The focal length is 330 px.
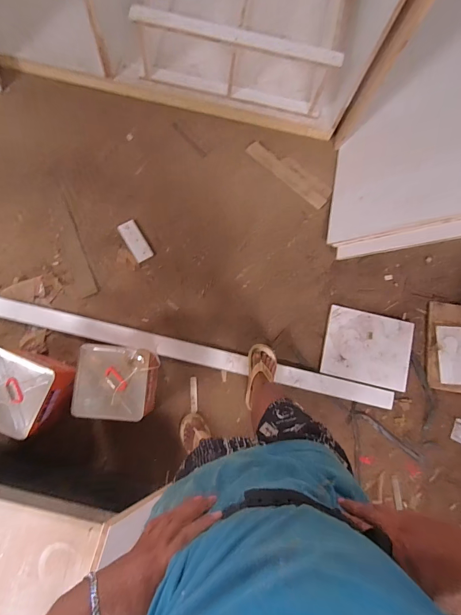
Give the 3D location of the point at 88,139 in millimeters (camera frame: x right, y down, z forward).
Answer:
(-659, -770, 1552)

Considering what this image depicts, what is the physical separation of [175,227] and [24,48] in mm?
1027

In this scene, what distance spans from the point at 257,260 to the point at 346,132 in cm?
64.3

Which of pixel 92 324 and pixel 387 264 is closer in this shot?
pixel 92 324

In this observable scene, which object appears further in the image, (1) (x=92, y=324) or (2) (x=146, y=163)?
(2) (x=146, y=163)

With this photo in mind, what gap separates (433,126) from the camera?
130.0 centimetres

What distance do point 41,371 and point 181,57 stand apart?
1455 millimetres

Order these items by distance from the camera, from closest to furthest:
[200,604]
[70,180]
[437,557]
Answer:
[200,604] → [437,557] → [70,180]

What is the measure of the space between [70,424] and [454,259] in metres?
1.791

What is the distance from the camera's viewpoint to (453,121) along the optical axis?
1264 millimetres

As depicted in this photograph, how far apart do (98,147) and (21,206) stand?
43.6cm

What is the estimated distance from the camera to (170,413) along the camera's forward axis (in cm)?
129.9

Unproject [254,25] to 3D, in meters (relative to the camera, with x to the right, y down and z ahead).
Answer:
(0.115, -1.435, 1.811)

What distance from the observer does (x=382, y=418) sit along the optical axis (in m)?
1.385

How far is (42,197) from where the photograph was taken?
56.97 inches

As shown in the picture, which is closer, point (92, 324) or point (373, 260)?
point (92, 324)

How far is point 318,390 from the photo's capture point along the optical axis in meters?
1.379

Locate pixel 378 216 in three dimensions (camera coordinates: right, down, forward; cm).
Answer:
(60.6, -37.1, 143.5)

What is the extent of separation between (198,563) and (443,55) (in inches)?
65.41

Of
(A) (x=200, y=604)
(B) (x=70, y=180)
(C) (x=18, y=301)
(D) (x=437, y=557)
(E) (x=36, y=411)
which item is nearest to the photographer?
(A) (x=200, y=604)

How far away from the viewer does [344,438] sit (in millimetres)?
1358

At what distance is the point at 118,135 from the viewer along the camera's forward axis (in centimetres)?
156.5

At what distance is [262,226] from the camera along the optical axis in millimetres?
1510
